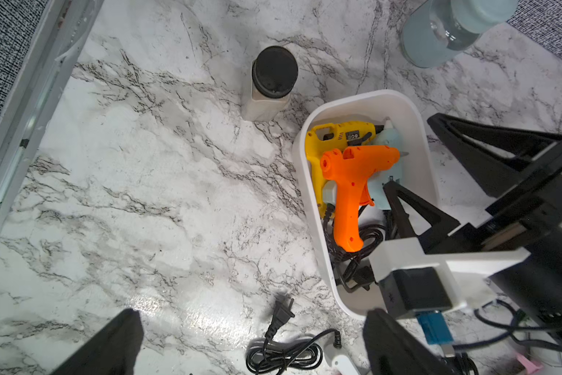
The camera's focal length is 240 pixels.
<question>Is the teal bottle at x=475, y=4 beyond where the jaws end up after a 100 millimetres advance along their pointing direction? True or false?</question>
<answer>True.</answer>
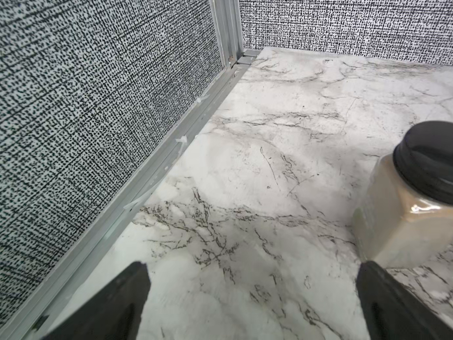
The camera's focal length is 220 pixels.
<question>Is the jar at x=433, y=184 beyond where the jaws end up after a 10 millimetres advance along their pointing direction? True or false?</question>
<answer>True.</answer>
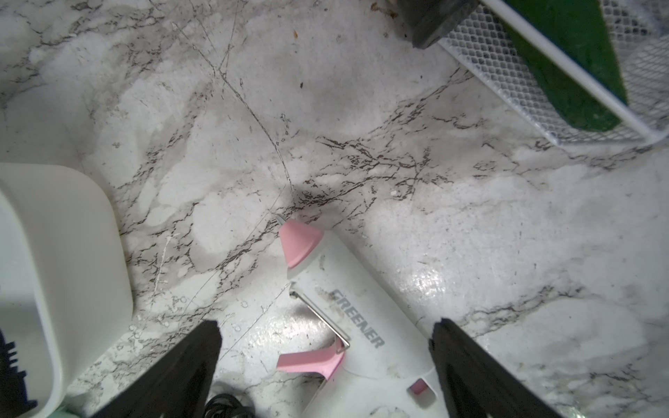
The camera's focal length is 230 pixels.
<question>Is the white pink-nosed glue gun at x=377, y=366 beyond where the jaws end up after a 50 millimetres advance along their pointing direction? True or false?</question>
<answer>False.</answer>
